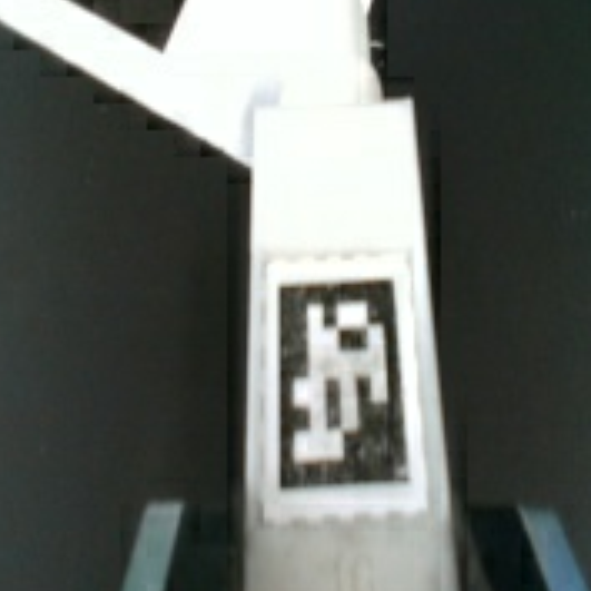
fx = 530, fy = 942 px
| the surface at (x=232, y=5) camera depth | 14.8 cm |
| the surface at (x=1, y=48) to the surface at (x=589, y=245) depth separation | 2.4 cm |
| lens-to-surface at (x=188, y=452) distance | 11.3 cm |
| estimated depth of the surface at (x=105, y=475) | 11.3 cm |
